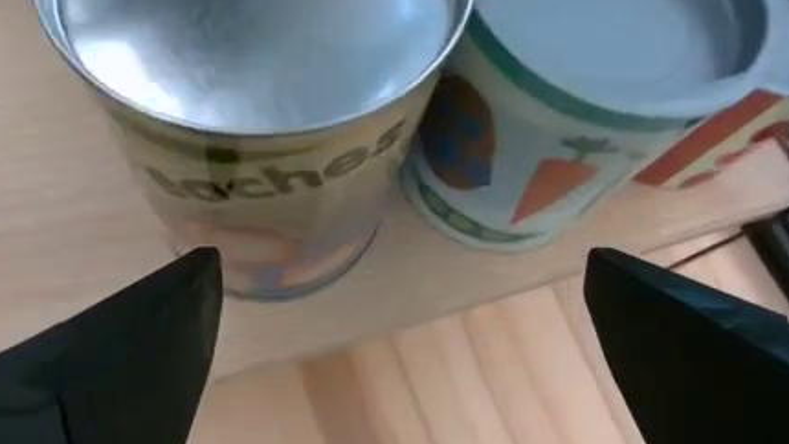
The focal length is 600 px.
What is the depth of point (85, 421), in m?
0.063
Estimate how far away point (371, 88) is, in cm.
9.0
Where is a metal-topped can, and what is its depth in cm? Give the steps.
Pixel: (252, 19)
Edge pixels: (70, 66), (443, 66)
Apparent size = 443 - 70 = 373 px
True size ≈ 5.5 cm
Distance from the camera = focal length × true size / apparent size = 600 × 5.5 / 373 = 8.8 cm
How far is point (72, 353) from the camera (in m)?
0.067
